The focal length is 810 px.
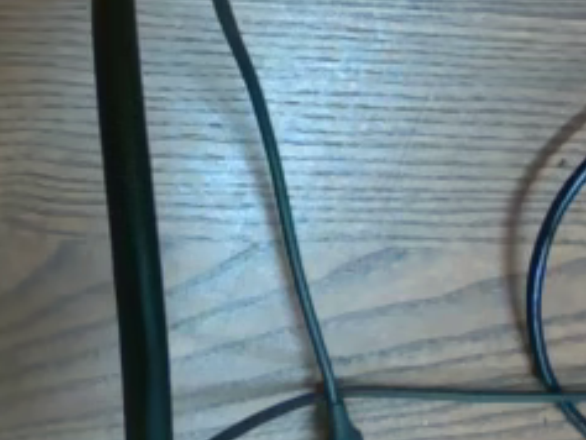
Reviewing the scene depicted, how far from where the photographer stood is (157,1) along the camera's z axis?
26.4 cm

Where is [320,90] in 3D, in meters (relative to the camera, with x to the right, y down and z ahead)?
(0.008, -0.044, 0.280)

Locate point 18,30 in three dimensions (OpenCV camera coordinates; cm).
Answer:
(-9.0, -6.2, 25.5)

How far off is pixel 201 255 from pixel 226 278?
0.012 m

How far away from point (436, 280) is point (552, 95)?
77 mm

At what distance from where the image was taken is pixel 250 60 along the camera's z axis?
0.890 ft

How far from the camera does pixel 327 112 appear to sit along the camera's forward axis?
28.2cm

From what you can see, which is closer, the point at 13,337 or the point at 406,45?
the point at 13,337

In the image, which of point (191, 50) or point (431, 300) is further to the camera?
point (431, 300)

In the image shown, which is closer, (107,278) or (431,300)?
(107,278)

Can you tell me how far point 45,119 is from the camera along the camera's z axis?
10.23 inches

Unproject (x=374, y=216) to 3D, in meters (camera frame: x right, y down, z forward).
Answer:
(0.027, -0.001, 0.290)

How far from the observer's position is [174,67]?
268 millimetres

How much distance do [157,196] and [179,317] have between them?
4.3 centimetres

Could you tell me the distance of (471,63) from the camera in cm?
29.1

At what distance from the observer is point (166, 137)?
0.884ft

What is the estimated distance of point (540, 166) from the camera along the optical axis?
30.2cm

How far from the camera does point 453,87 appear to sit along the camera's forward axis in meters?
0.291

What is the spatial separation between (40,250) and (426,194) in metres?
0.136

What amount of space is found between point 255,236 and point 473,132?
85mm

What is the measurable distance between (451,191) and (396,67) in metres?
0.048
